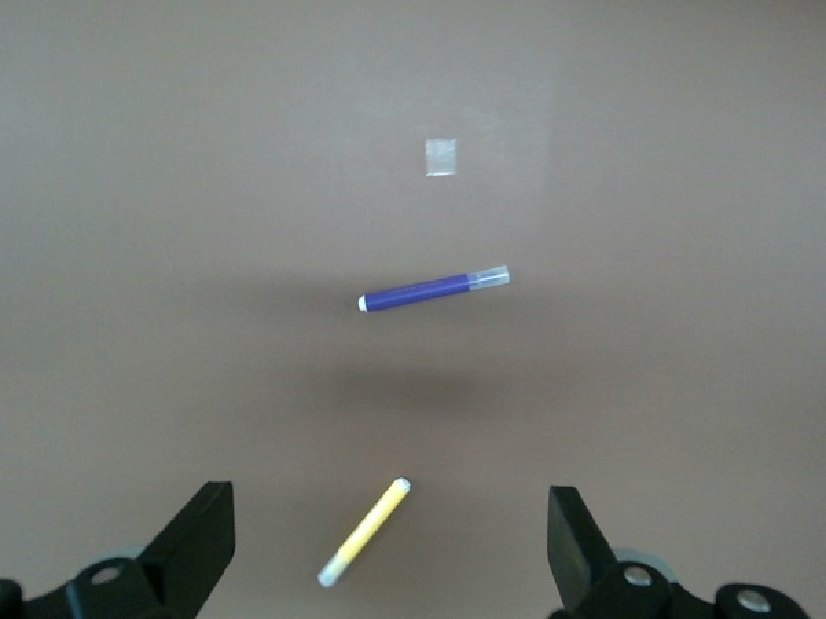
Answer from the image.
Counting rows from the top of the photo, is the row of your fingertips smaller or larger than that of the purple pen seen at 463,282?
larger
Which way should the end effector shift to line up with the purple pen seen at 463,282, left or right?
right
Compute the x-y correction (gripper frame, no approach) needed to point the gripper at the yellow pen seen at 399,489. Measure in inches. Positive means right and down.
[-0.6, 5.8]
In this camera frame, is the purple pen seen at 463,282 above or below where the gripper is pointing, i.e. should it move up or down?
up
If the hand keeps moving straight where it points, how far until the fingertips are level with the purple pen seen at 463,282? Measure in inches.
12.3
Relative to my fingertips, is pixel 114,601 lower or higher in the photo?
lower
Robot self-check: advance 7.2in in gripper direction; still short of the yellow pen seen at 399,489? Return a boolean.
true
